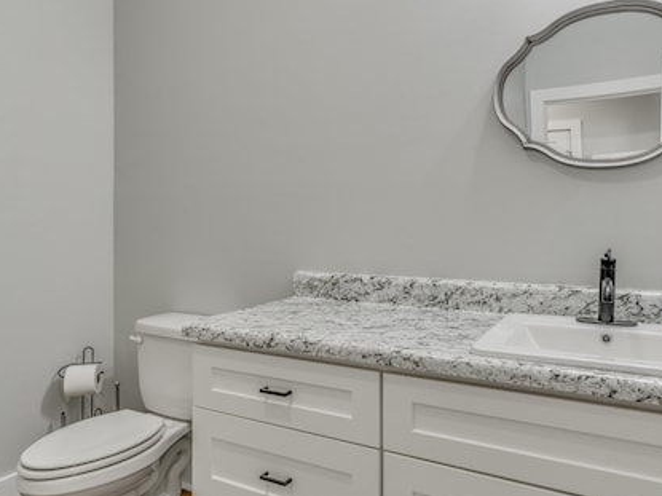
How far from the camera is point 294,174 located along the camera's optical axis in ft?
6.15

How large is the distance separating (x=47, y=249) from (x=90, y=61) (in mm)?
923

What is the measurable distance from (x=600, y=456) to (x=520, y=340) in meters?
0.38

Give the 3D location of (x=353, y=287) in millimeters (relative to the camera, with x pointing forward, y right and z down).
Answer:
(1721, 88, 141)

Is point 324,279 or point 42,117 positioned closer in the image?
point 324,279

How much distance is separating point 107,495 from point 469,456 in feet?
4.17

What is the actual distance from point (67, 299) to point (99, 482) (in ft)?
3.32

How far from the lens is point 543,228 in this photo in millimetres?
1394

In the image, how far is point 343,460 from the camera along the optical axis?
1.14 m

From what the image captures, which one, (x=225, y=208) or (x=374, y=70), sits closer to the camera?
(x=374, y=70)

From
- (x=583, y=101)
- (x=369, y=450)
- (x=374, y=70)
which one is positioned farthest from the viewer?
(x=374, y=70)

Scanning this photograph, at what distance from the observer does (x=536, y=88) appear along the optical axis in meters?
1.38

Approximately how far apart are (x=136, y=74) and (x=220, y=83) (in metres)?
0.57

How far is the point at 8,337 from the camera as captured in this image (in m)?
2.12

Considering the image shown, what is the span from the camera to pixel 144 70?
2323mm

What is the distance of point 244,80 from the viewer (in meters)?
1.99

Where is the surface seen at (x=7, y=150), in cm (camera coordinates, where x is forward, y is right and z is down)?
(208, -134, -41)

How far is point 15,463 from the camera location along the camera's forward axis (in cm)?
217

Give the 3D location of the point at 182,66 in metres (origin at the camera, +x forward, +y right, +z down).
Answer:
(2.18, -0.67, -0.84)

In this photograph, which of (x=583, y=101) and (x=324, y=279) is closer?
(x=583, y=101)

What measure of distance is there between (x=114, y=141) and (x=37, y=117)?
35cm

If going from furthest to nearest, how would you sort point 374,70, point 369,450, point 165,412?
point 165,412, point 374,70, point 369,450

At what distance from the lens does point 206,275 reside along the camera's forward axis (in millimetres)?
2162
